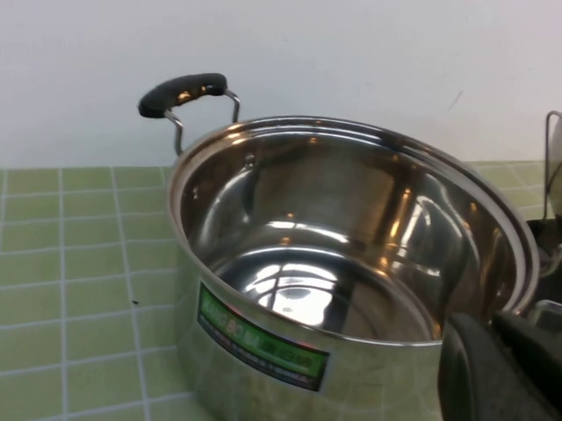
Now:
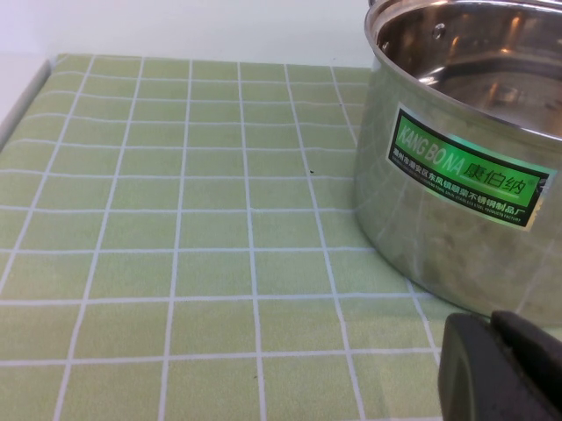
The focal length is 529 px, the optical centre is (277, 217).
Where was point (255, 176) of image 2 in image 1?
[73, 317]
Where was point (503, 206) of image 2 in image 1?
[297, 376]
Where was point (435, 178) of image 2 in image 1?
[237, 348]
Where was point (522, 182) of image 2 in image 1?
[309, 358]
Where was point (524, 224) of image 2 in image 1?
[317, 390]
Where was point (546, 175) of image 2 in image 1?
[328, 354]
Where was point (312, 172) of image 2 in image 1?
[136, 303]
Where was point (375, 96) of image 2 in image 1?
[181, 257]
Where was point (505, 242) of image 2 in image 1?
[304, 404]
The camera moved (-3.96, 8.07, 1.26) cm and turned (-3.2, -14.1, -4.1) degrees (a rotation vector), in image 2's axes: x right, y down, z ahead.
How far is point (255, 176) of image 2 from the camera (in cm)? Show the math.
In image 1: (73, 317)
Lens distortion: small
Without the rotation = (73, 317) rotated by (3.2, 14.1, 4.1) degrees = (208, 272)
Disparity in y = 272 - 176 = 96 px
Pixels from centre = 272 - 217 = 55 px
Depth = (focal length × move down - pixels from centre × move ahead) / disparity = (529 × 8.07 - 55 × 1.26) / 96 = (4269.03 - 69.3) / 96 = 4199.73 / 96 = 43.7 cm
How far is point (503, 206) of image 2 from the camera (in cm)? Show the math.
In image 1: (297, 376)
Lens distortion: small
Without the rotation = (297, 376) rotated by (3.2, 14.1, 4.1) degrees = (419, 355)
Disparity in y = 355 - 206 = 149 px
Pixels from centre = 355 - 217 = 138 px
Depth = (focal length × move down - pixels from centre × move ahead) / disparity = (529 × 8.07 - 138 × 1.26) / 149 = (4269.03 - 173.88) / 149 = 4095.15 / 149 = 27.5 cm
